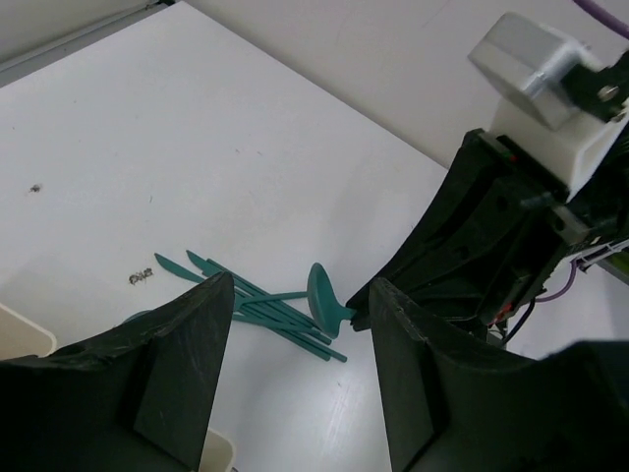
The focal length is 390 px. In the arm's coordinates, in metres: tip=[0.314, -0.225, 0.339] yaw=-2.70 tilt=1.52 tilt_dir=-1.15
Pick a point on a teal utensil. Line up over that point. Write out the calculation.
Teal utensil: pixel (328, 312)
Going straight down, the gripper lands at: (193, 430)
Offset right in the image ~ 0.038 m
Offset up in the image ~ 0.021 m
Image right, in the arm's axes = (cos(yaw), sin(yaw)) = (cos(-2.70), sin(-2.70)) = (-0.904, -0.427)
Image up, in the arm's axes = (-sin(yaw), cos(yaw)) = (0.427, -0.904)
Move = offset right * image right + offset up * image up = 0.038 * (-0.904, -0.427) + 0.021 * (0.427, -0.904) = (-0.025, -0.035) m
New position = tip + move = (0.314, -0.225) + (-0.025, -0.035) = (0.289, -0.260) m
Length of the move = sqrt((-0.025)**2 + (-0.035)**2) = 0.043 m
Lined up before the move (within 0.02 m)? 0.043 >= 0.02, so no
